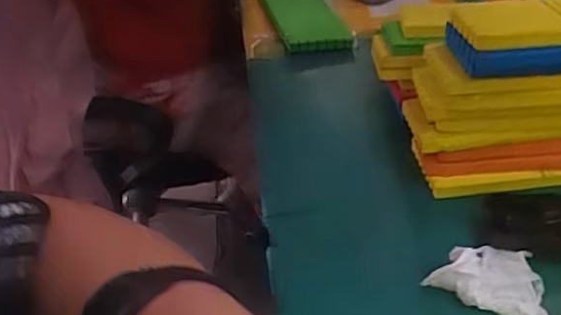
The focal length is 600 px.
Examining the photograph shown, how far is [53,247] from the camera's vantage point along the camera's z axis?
33.8 cm

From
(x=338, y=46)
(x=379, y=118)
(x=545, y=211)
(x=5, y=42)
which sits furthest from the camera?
(x=5, y=42)

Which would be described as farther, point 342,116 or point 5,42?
point 5,42

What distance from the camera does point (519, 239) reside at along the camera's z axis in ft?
1.399

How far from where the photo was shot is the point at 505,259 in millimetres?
421

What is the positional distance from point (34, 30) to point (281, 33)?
16.98 inches

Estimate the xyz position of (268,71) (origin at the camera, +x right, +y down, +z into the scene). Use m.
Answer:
(-0.013, -0.099, 0.709)

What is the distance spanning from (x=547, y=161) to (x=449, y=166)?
89 millimetres

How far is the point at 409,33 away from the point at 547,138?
0.569 ft

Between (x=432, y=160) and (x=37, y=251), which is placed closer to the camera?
(x=37, y=251)

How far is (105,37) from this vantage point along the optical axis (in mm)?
1083

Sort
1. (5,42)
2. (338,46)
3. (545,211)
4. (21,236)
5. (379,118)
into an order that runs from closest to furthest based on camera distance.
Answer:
(21,236), (545,211), (379,118), (338,46), (5,42)

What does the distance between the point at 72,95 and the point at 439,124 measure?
0.660 m

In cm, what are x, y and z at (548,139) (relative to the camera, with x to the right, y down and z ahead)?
(22.8, -1.6, 48.8)

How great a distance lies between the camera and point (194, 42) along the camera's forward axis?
40.94 inches

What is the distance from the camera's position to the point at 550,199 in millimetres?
452

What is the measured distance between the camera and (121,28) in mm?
1060

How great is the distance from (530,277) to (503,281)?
0.069ft

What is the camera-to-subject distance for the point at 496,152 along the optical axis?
498 mm

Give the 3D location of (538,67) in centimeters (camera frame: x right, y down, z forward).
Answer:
(20.0, -7.0, 44.9)

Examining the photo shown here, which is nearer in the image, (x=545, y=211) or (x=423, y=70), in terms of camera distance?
(x=545, y=211)

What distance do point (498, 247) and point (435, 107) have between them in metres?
0.127

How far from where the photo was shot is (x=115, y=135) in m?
1.101
